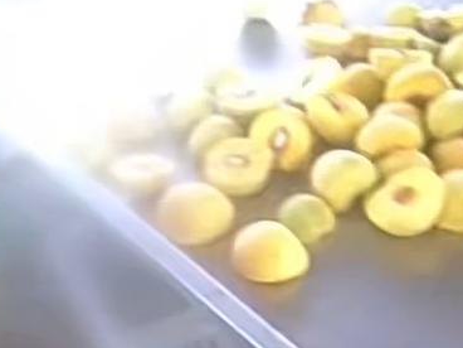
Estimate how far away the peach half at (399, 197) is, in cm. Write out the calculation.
Edge pixels: (363, 201), (445, 201)
Physical size ≈ 8.3 cm
Size in the image = 445 - 363 = 82 px
Focal length ≈ 860 px
Distance from the camera = focal length * physical size / size in the image = 860 * 8.3 / 82 = 87.0 cm
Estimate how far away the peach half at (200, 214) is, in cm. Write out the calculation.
Edge pixels: (155, 213), (235, 213)
Physical size ≈ 8.2 cm
Size in the image = 235 - 155 = 80 px
Distance from the camera = focal length * physical size / size in the image = 860 * 8.2 / 80 = 88.1 cm
